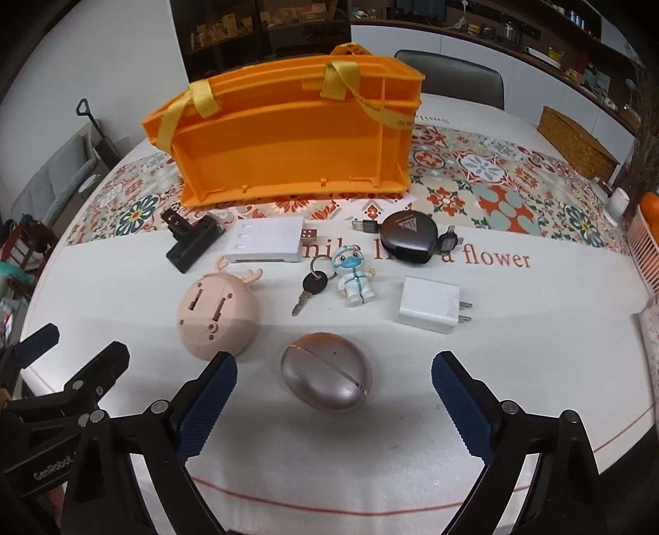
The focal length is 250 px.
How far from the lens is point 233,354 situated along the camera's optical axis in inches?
6.77

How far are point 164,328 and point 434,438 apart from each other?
0.25 m

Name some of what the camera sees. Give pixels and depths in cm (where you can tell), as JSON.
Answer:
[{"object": "white plug adapter", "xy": [431, 305], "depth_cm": 18.0}, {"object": "black round cable reel", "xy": [408, 239]}, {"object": "orange crate", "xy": [288, 136], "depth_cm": 22.1}, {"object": "rose-coloured oval case", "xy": [328, 377], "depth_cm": 15.4}, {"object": "white flat box", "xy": [264, 245], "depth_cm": 22.8}, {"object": "white suit", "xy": [354, 280], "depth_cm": 20.0}]

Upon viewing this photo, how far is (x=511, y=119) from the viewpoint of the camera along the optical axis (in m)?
0.49

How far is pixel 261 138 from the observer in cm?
22.1

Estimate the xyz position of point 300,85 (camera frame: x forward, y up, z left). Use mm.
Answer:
(167, 168, 28)

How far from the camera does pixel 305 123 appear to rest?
0.21 meters

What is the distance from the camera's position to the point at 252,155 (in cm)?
23.9

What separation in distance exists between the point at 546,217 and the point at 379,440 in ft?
1.18

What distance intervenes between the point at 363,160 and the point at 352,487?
0.967ft

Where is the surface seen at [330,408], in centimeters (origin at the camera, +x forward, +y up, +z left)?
(14.9, -8.0, 0.2)

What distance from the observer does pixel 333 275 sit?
0.737 ft

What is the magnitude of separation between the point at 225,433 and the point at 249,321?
91 millimetres

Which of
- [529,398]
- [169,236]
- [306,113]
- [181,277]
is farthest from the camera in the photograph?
[169,236]

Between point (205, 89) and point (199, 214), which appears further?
point (199, 214)

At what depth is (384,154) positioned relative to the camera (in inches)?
9.30

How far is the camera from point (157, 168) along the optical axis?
1.302ft

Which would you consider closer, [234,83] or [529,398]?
[529,398]
